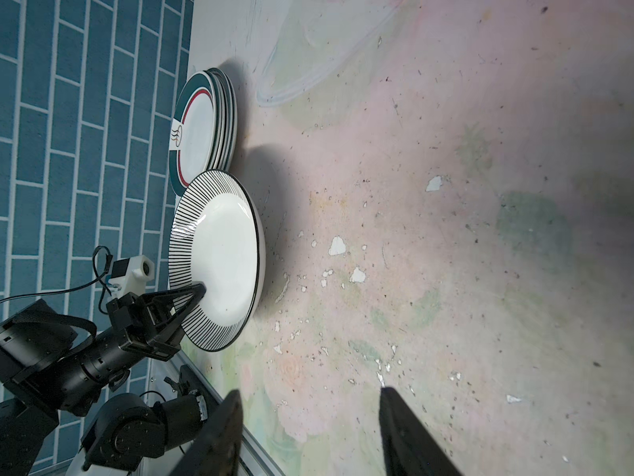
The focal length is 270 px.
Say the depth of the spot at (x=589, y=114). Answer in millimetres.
153mm
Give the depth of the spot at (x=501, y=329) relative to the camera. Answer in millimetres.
170mm
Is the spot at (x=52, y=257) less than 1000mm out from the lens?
yes
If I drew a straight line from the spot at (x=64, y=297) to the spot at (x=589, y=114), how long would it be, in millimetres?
767mm
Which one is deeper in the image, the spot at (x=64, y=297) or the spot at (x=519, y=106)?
the spot at (x=64, y=297)
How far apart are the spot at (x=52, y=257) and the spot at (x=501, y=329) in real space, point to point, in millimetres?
712mm
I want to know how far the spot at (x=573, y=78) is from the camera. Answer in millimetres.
158mm
